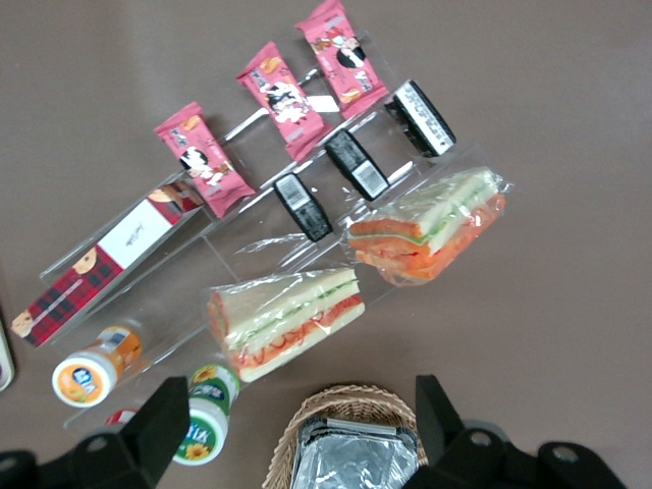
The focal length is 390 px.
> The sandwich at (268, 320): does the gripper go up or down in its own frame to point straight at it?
It's down in the gripper's frame.
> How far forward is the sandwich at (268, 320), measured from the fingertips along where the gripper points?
Around 14.9 cm to go.
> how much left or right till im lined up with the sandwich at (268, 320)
Best guess: 3.9 cm left.
